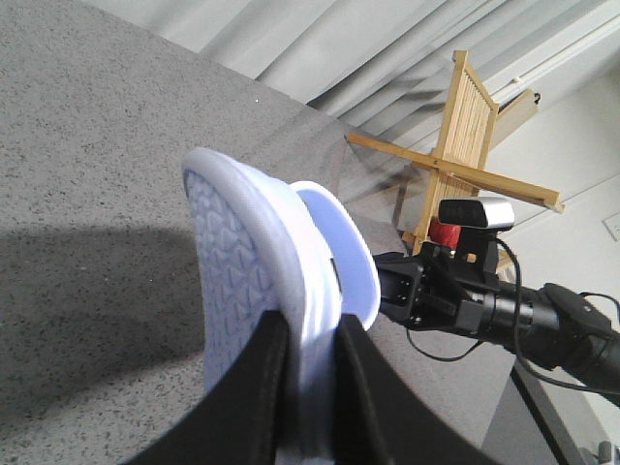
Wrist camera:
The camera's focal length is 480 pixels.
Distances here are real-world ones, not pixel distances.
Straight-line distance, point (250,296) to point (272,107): 64.6 cm.
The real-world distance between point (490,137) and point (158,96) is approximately 102.9 cm.
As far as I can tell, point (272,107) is 74.3 cm from the camera.
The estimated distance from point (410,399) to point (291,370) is 2.9 cm.
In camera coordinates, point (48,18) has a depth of 42.1 cm.
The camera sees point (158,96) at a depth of 49.9 cm.
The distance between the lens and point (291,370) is 10.0 cm.
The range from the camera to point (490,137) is 129.7 cm.
